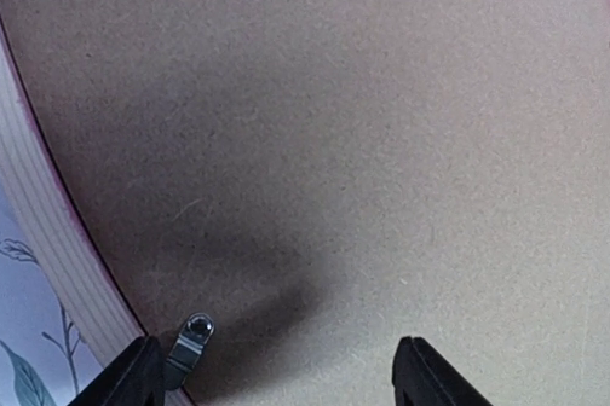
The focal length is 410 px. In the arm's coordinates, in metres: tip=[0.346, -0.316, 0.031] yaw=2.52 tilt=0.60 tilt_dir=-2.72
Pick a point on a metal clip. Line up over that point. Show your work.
Metal clip: at (197, 331)
Where the gripper would land: (254, 329)
Gap right in the image ~ -0.017 m
Gap up in the image ~ 0.001 m
Image right, in the arm's axes = (cos(yaw), sin(yaw)) = (cos(2.52), sin(2.52)) = (-0.813, 0.582)
Image up, in the arm's axes = (-sin(yaw), cos(yaw)) = (-0.582, -0.813)
Move = gap right * image right + gap up * image up = -0.017 * (-0.813, 0.582) + 0.001 * (-0.582, -0.813) = (0.013, -0.011) m
New position = tip + move = (0.346, -0.316) + (0.013, -0.011) = (0.359, -0.327) m
Length of the move = sqrt(0.013**2 + (-0.011)**2) = 0.017 m
Lined up before moving (within 0.02 m)? 0.017 < 0.02, so yes
